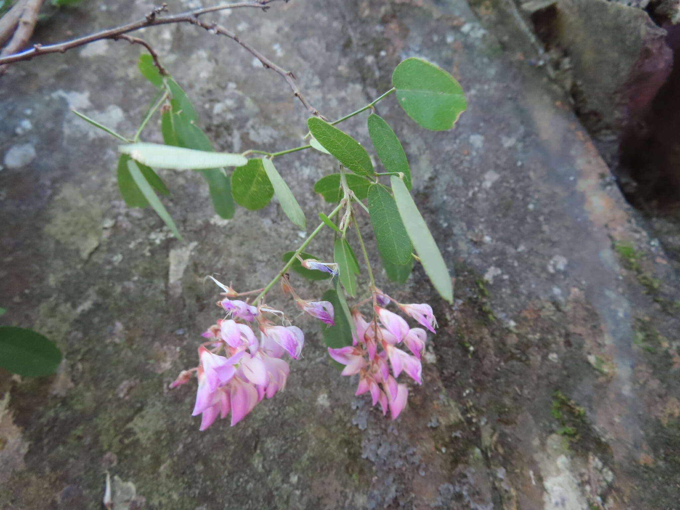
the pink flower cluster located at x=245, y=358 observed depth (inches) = 4.5
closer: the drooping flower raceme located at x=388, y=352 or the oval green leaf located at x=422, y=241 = oval green leaf
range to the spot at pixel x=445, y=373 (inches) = 6.9
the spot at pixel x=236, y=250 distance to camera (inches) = 7.4
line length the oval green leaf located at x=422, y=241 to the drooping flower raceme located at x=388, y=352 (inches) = 1.8
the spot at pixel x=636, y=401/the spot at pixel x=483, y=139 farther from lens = spot at pixel x=483, y=139
